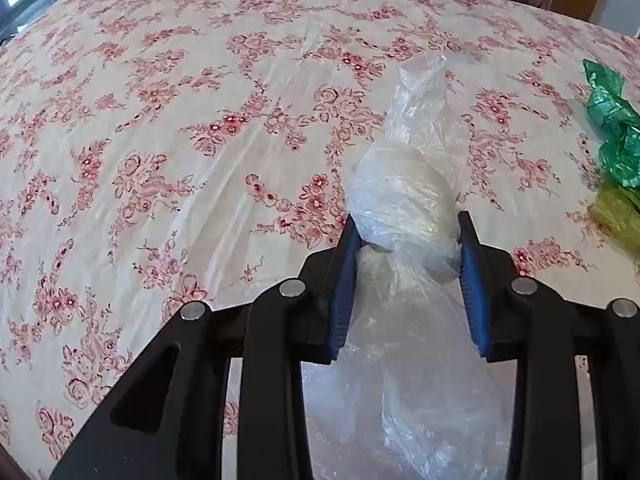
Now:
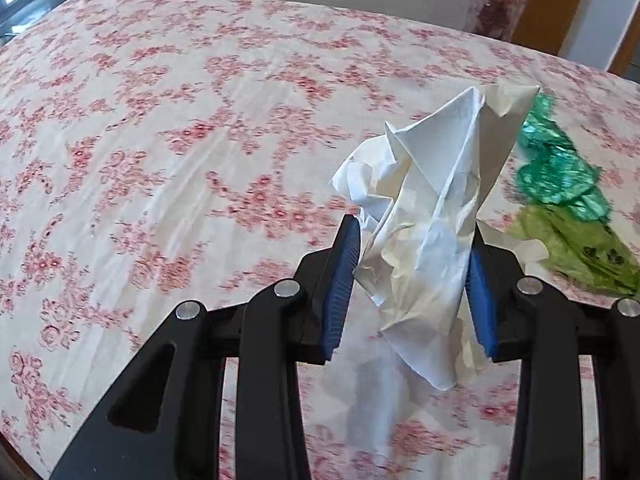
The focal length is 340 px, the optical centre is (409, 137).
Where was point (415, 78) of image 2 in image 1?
[470, 51]
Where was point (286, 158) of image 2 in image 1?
[342, 152]
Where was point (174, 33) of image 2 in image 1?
[189, 12]
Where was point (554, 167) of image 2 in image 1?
[628, 149]
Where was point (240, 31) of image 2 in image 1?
[264, 6]
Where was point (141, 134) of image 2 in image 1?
[159, 133]
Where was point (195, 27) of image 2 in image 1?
[211, 5]
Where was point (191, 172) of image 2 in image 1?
[225, 176]
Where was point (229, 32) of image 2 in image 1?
[252, 7]
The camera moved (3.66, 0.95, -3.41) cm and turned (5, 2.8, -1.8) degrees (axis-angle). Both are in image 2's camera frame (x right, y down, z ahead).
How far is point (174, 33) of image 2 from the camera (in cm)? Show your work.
Same point in image 1: (189, 12)
Lens distortion: too large to triangulate
Depth by eye ≈ 33.0 cm
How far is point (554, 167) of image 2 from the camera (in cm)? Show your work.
Same point in image 1: (628, 149)
Lens distortion: too large to triangulate
Depth by eye ≈ 25.6 cm
